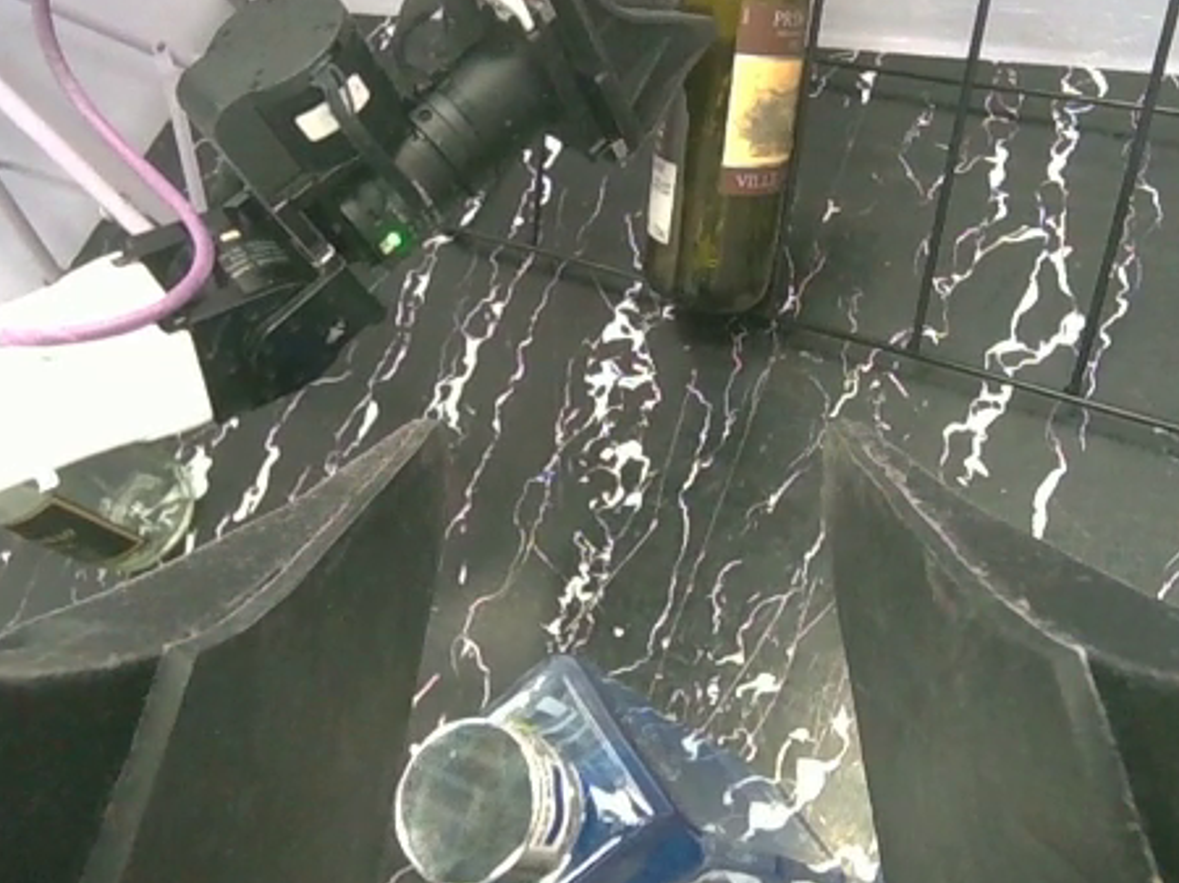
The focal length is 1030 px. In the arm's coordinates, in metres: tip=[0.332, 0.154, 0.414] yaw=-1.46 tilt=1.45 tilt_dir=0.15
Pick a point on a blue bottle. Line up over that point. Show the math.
Blue bottle: pixel (569, 808)
Going straight down, the gripper lands at: (900, 807)
Gap right in the image ≈ -0.048 m
Gap up in the image ≈ -0.034 m
Image right, in the arm's axes = (cos(yaw), sin(yaw)) = (cos(-1.46), sin(-1.46)) = (0.111, -0.994)
Image up, in the arm's axes = (-sin(yaw), cos(yaw)) = (0.994, 0.111)
Move = gap right × image right + gap up × image up = -0.048 × (0.111, -0.994) + (-0.034) × (0.994, 0.111) = (-0.039, 0.044) m
New position = tip + move = (0.332, 0.154) + (-0.039, 0.044) = (0.293, 0.198) m
Distance to move = √((-0.039)² + 0.044²) = 0.059 m
Lined up already (within 0.02 m)? 0.059 ≥ 0.02, so no
